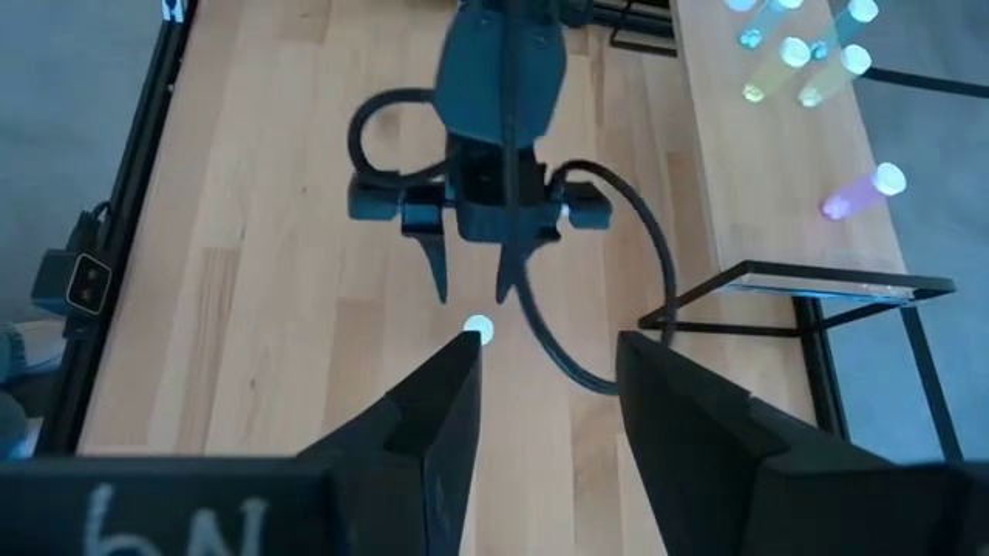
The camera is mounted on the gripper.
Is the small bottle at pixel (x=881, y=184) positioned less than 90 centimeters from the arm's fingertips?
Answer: Yep
